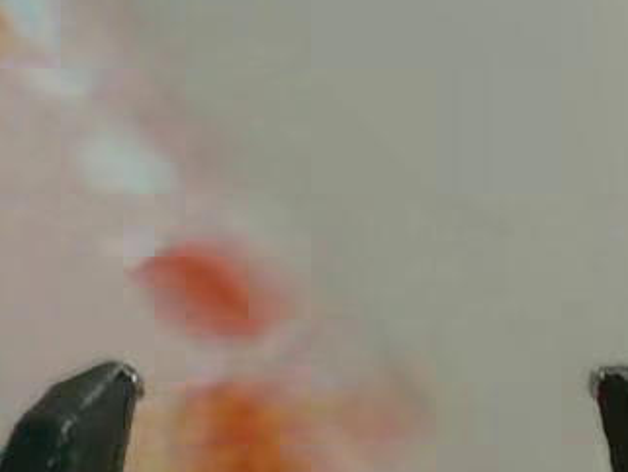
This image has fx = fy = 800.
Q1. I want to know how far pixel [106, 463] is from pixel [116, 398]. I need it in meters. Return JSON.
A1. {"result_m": 0.009}

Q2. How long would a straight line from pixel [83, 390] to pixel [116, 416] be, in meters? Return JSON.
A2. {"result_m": 0.009}

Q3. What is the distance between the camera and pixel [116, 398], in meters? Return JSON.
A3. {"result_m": 0.104}

